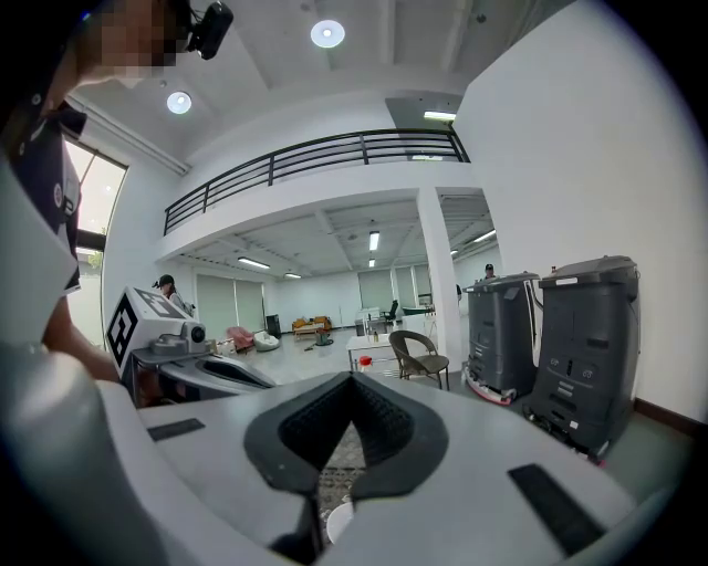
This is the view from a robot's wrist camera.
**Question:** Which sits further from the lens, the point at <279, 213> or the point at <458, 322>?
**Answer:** the point at <279, 213>

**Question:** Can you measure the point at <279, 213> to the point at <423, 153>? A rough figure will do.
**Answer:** ~2.3 m

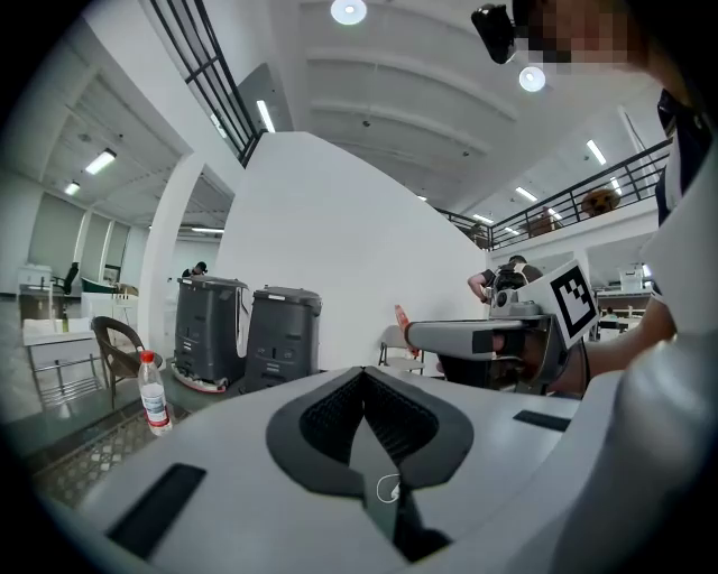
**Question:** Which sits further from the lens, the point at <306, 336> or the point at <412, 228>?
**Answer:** the point at <412, 228>

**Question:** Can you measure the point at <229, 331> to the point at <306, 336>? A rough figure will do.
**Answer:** ~0.8 m

